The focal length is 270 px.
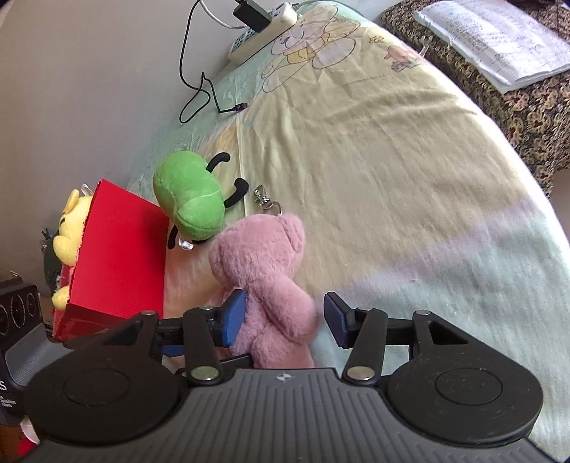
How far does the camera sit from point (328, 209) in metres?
0.193

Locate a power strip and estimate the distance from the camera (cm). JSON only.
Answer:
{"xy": [263, 32], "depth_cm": 38.8}

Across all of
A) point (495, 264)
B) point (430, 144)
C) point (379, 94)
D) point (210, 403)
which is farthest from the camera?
point (379, 94)

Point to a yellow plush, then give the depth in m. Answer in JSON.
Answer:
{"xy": [71, 228], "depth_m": 0.252}

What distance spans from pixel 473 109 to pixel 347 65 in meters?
0.152

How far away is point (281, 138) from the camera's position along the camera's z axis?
0.265 m

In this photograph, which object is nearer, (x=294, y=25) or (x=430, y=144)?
(x=430, y=144)

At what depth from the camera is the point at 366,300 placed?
0.491 feet

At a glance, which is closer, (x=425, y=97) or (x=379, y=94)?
(x=425, y=97)

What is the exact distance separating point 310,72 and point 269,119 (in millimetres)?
80

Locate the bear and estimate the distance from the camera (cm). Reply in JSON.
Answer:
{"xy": [259, 249], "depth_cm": 14.4}

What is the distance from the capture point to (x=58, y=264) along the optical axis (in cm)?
69.1

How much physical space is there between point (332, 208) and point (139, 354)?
16.1cm

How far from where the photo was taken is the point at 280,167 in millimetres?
248

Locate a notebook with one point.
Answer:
(499, 38)

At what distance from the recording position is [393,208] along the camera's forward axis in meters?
0.159

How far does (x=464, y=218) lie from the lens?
126 millimetres

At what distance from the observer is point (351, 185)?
18.7cm

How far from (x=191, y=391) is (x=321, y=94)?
0.276 meters

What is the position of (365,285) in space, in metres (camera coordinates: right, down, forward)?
(0.048, 0.033, 0.154)

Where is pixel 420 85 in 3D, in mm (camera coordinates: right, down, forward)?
(110, -119, 172)

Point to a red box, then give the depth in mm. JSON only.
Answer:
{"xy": [120, 256], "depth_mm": 289}
